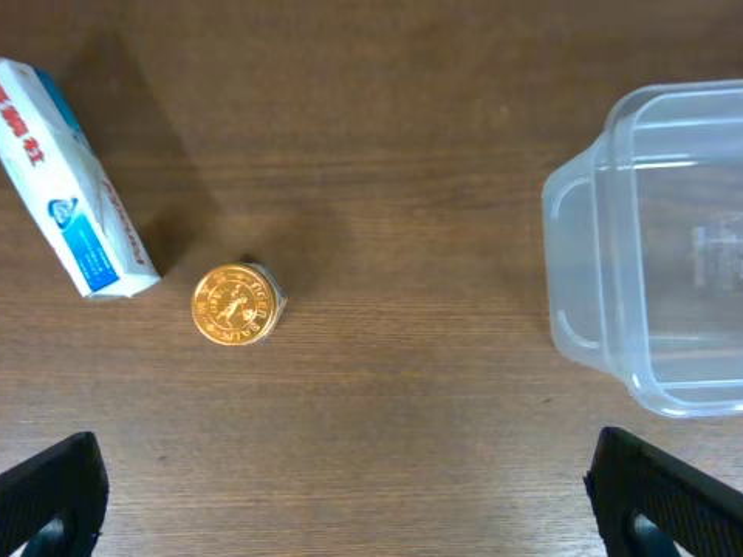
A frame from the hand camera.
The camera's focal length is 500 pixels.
> Is the 1 inch opening of the gripper wide enough for the small gold round tin seen at x=239, y=300? True or false?
false
> To end up at the small gold round tin seen at x=239, y=300, should the blue-and-white box seen at x=44, y=149 be nudged left or right?
right
> The blue-and-white box seen at x=44, y=149 remains still. In the picture, must the small gold round tin seen at x=239, y=300 travel down or up to get to it?
up
